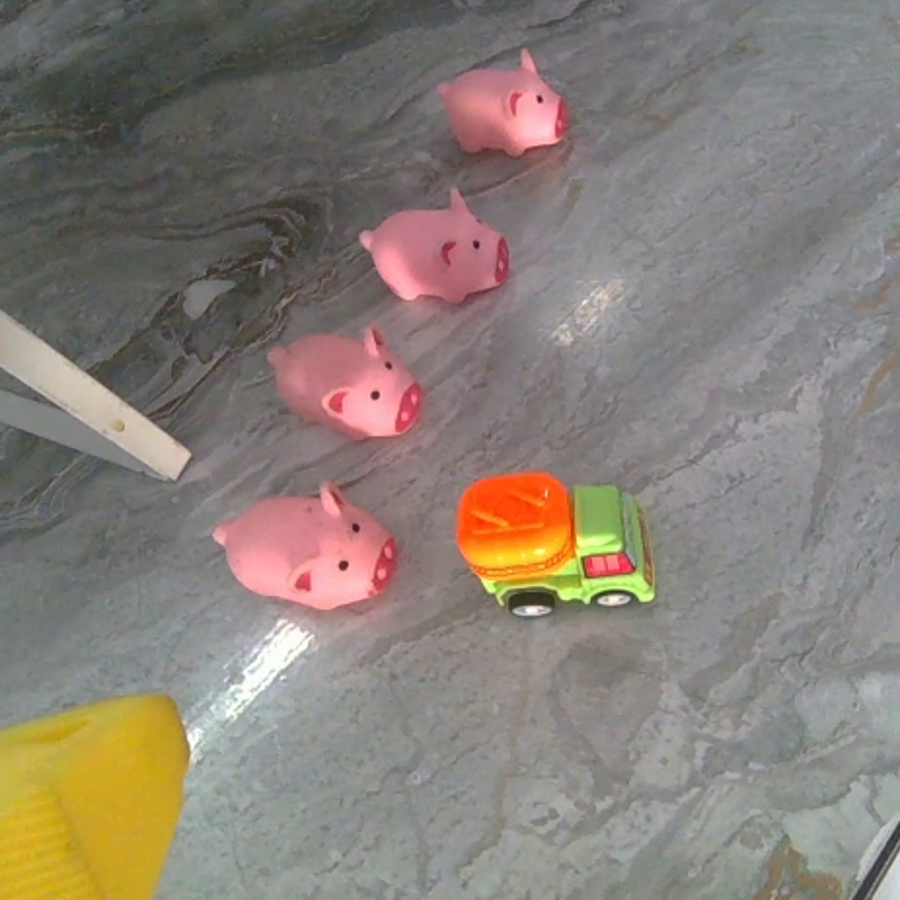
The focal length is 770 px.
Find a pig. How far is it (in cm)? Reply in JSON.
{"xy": [318, 552], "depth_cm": 21.0}
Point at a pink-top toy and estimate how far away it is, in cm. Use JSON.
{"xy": [501, 110], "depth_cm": 28.9}
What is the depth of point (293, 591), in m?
0.205
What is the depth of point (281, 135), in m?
0.341
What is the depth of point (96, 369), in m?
0.293
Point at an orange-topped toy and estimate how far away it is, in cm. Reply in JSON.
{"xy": [540, 546], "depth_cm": 19.1}
